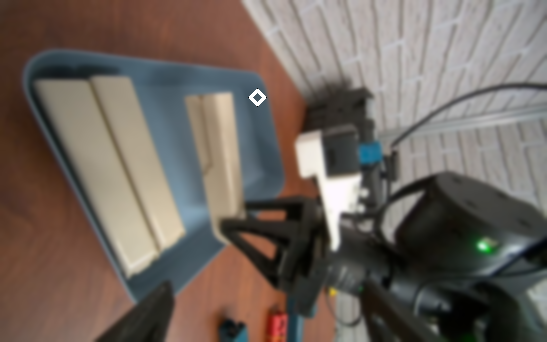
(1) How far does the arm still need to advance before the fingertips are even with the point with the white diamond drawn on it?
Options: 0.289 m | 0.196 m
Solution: 0.289 m
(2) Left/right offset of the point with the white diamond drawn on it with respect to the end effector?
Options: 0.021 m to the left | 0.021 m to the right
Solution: 0.021 m to the left
